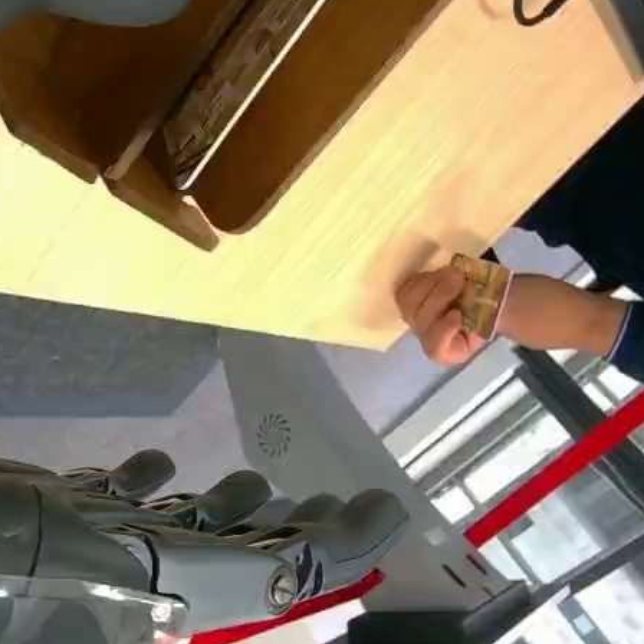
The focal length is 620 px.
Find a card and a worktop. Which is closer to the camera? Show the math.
Card: pixel (483, 292), depth ~ 50.4 cm
Worktop: pixel (373, 200), depth ~ 41.8 cm
Compare the depths: 41.8 < 50.4
Closer: worktop
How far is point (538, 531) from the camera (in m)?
3.445
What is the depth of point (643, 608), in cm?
308.5
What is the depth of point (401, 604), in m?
1.094
